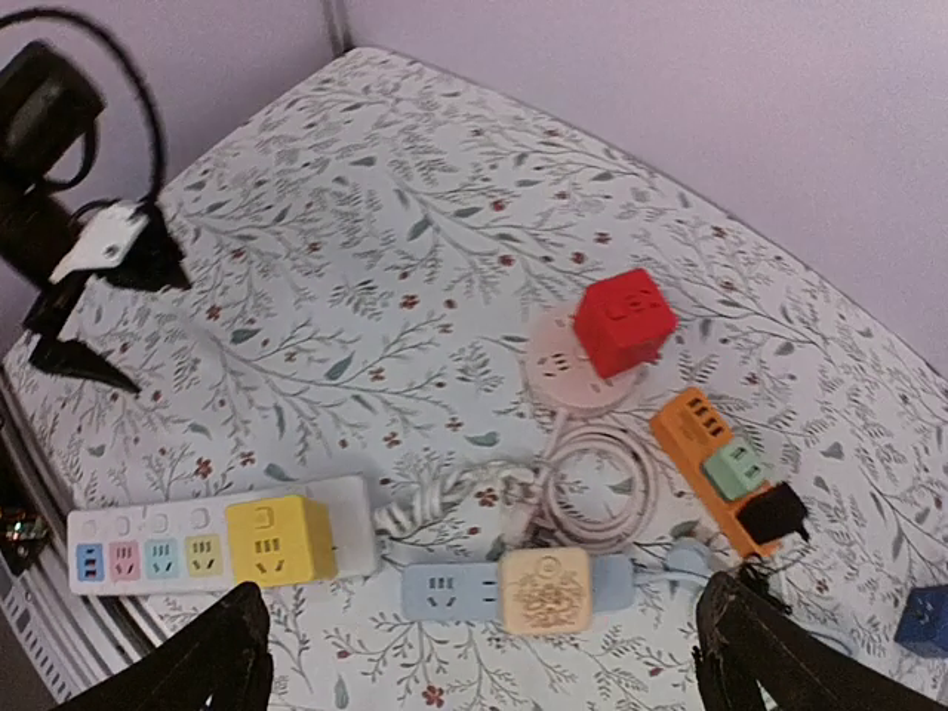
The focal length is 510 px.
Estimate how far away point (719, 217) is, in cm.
53.2
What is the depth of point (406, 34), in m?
0.629
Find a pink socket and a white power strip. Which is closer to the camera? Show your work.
Pink socket: pixel (565, 381), depth ≈ 41.1 cm
White power strip: pixel (126, 551), depth ≈ 33.7 cm
Comparison: 33.7 < 41.1
Answer: white power strip
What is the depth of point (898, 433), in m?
0.414
